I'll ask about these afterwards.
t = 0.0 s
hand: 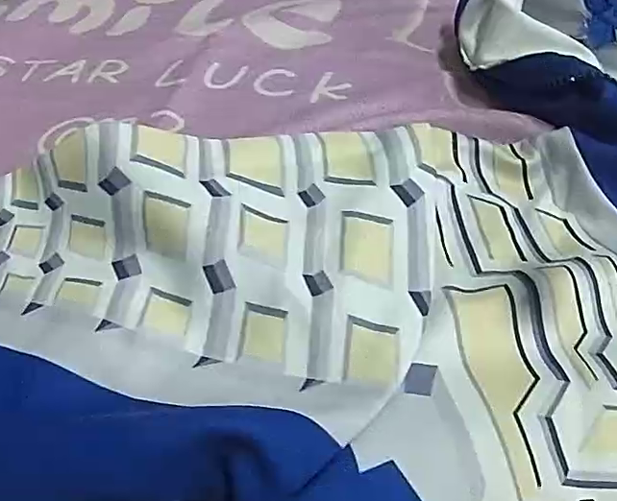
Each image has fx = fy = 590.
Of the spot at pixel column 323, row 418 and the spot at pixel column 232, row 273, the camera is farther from the spot at pixel column 232, row 273.
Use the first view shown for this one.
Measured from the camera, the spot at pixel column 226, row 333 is 163mm away.
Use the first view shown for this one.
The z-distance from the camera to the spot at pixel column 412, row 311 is 167mm.
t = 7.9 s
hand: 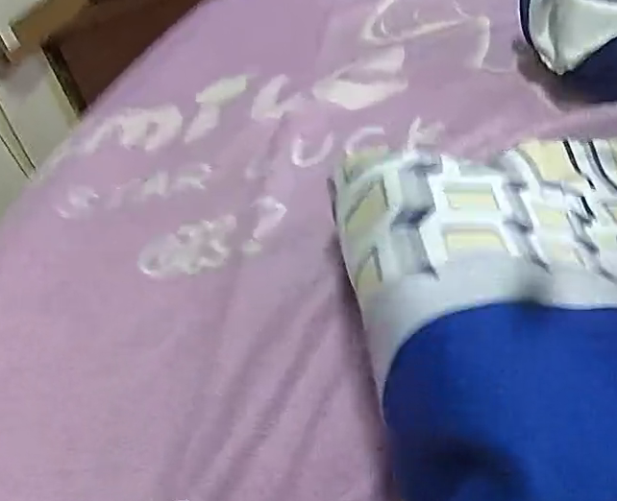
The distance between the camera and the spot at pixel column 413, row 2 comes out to 382mm.
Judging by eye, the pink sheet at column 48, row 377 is 194mm from the camera.
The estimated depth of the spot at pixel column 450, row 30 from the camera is 329mm.
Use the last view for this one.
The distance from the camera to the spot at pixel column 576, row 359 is 98mm.
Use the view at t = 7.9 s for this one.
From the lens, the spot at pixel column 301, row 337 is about 173mm away.
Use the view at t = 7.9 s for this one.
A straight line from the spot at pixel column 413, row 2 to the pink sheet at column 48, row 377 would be 329mm long.
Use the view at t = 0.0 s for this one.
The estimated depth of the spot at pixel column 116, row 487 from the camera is 124mm.
